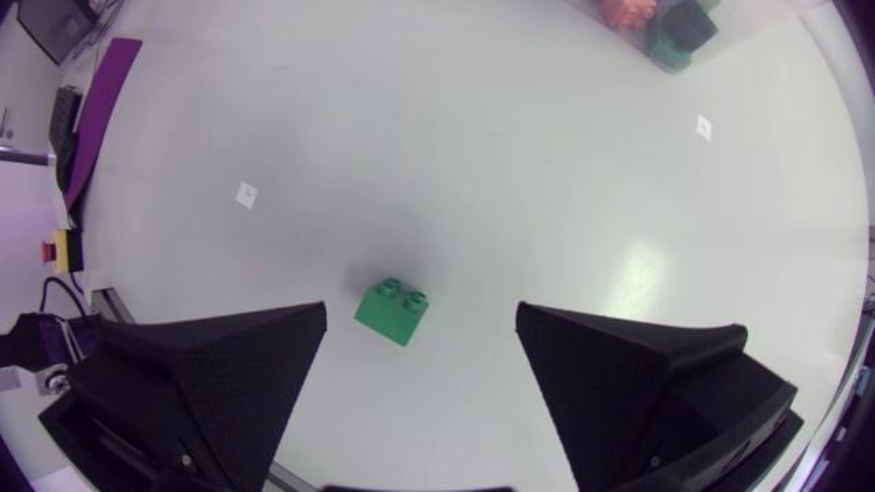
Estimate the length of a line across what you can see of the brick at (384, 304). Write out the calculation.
Actual size ≈ 3.2 cm
Edges: (364, 293), (419, 323)
Size in the image = sqrt((419 - 364)^2 + (323 - 293)^2) = 63 px
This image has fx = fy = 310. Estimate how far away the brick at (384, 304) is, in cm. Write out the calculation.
Depth = focal length * actual size / size in the image = 310 * 3.2 / 63 = 15.7 cm
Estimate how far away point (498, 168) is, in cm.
17.6
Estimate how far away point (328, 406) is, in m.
0.19
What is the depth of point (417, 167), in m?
0.18
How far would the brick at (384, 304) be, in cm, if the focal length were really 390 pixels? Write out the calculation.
Depth = focal length * actual size / size in the image = 390 * 3.2 / 63 = 19.8 cm
